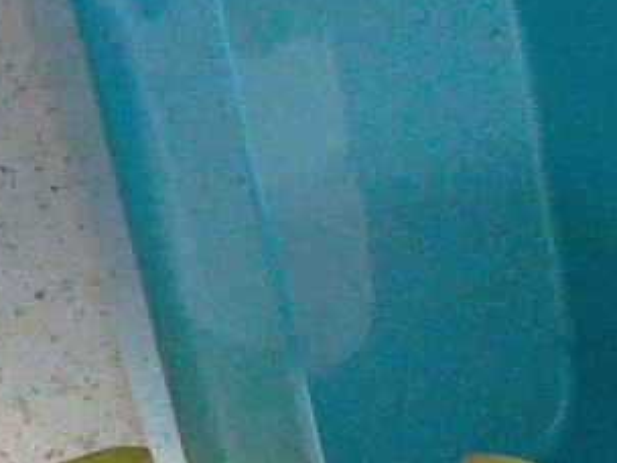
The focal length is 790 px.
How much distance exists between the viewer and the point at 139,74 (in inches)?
3.27

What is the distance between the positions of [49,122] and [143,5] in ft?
0.57

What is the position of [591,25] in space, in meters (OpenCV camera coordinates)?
(0.101, -0.074, 0.281)

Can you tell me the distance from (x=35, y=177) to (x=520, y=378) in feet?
0.68

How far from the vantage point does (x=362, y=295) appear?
0.29 m

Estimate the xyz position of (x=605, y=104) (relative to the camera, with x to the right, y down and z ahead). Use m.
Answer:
(0.107, -0.046, 0.284)

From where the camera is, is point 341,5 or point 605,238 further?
point 605,238

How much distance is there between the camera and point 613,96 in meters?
0.28

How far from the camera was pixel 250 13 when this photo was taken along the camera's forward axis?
0.860ft

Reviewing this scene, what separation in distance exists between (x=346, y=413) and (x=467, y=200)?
0.09 m

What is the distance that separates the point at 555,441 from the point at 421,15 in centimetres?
18.4

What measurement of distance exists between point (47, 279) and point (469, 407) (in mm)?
173

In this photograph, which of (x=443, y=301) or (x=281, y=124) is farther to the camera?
(x=443, y=301)

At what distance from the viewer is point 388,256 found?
11.67 inches

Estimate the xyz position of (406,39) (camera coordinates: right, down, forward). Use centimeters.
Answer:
(3.6, -7.1, 28.9)

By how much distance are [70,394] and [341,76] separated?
141mm

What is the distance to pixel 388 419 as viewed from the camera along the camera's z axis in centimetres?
30.5

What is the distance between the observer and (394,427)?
1.005 feet

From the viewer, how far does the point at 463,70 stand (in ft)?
0.99

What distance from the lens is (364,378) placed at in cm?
29.8
